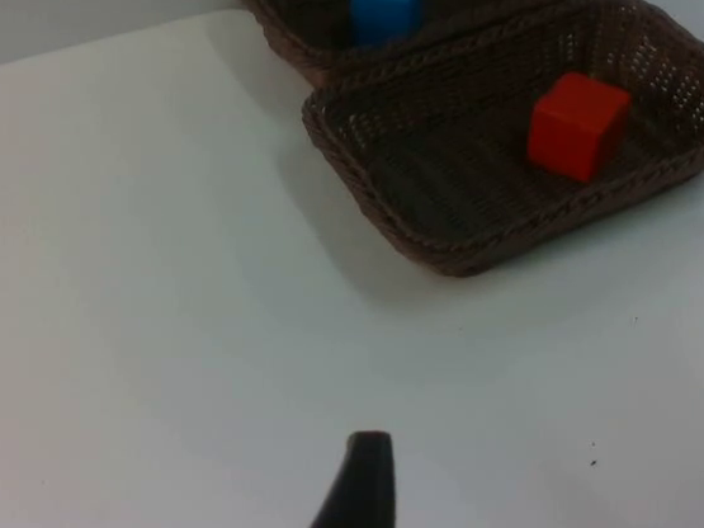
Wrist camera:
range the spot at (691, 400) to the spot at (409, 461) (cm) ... 16.9
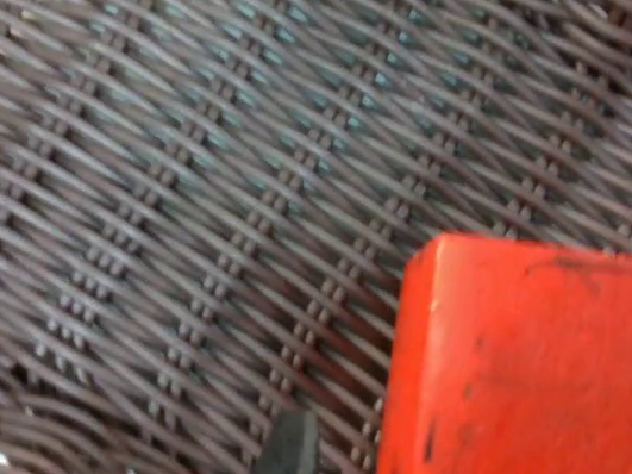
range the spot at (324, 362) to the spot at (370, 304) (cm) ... 1.5
